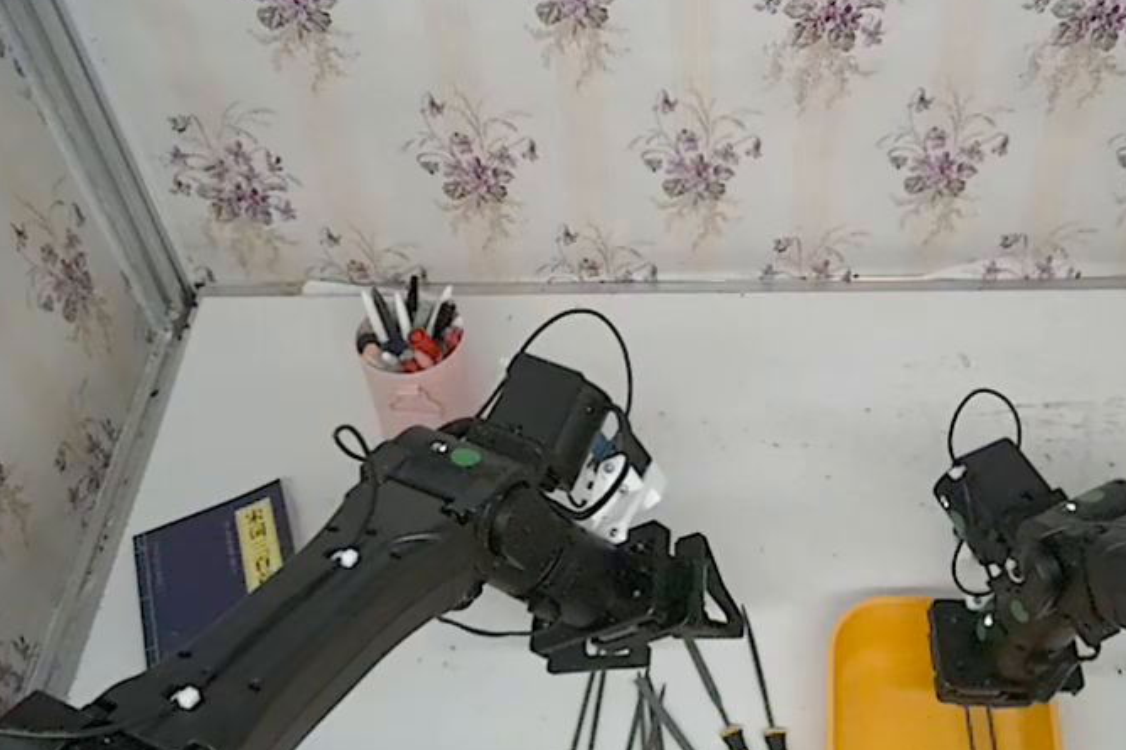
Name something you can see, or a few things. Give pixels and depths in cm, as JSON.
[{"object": "pens in cup", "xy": [396, 334], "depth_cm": 106.3}, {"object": "pink pen cup", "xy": [403, 403], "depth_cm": 103.8}]
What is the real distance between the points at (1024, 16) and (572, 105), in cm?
40.4
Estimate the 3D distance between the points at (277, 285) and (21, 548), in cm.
35.8
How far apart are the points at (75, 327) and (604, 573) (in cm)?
65.8
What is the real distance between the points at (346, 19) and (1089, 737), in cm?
83.4
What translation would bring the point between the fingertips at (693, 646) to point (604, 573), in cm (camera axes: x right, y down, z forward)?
-5.1, -6.0, -8.7
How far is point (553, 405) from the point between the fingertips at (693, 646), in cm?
22.1
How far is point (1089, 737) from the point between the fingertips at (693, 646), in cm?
32.0
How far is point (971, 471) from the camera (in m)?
0.79
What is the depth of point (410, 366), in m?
1.00
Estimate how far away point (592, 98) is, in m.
1.11
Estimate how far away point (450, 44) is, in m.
1.07
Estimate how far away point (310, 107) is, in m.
1.11
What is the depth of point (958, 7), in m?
1.05
